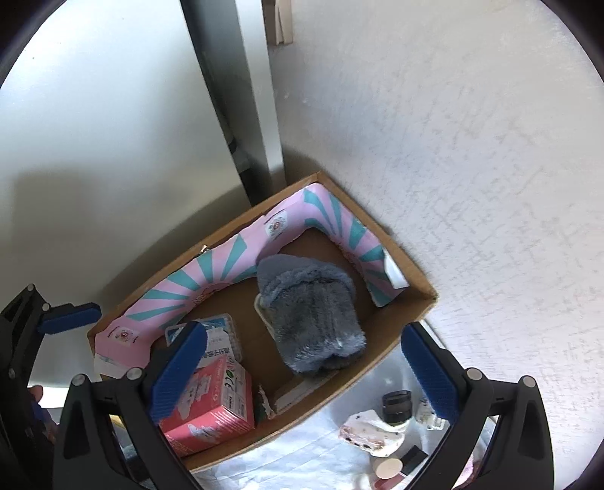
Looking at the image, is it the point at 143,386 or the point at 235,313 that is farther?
the point at 235,313

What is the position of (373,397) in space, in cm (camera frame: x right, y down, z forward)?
(8.1, 16.4, 22.0)

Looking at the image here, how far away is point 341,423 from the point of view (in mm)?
210

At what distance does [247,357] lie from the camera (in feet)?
0.812

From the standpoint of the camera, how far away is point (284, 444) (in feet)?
0.663

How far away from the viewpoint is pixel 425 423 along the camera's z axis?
19.7 cm

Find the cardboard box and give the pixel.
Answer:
[411, 313]

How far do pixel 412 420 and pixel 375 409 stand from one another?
54 millimetres

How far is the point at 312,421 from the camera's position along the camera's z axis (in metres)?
0.213

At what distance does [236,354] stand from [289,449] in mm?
135

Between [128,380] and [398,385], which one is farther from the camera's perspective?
[398,385]

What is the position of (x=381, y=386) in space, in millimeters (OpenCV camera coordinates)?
(90, 152, 224)

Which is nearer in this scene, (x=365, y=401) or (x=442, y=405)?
(x=442, y=405)

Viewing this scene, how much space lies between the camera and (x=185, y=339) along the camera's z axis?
85 mm

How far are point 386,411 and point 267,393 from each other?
0.139 meters

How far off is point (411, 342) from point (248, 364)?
0.692 feet

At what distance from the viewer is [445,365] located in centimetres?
6.5

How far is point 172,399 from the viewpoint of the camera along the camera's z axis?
0.063 m
